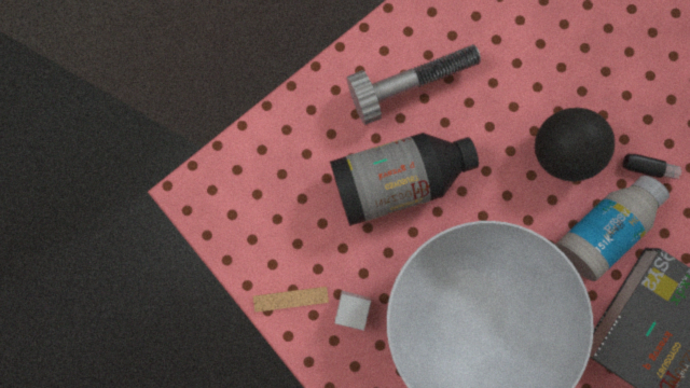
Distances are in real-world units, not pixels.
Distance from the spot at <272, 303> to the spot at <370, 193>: 14.6 cm
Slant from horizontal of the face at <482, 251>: 48°
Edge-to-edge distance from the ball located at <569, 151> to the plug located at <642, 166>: 3.2 cm
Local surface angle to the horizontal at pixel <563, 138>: 39°
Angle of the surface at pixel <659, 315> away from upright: 90°
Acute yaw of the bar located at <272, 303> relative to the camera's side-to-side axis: 7°
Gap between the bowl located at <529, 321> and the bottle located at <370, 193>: 3.4 cm
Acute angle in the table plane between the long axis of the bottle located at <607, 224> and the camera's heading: 49°
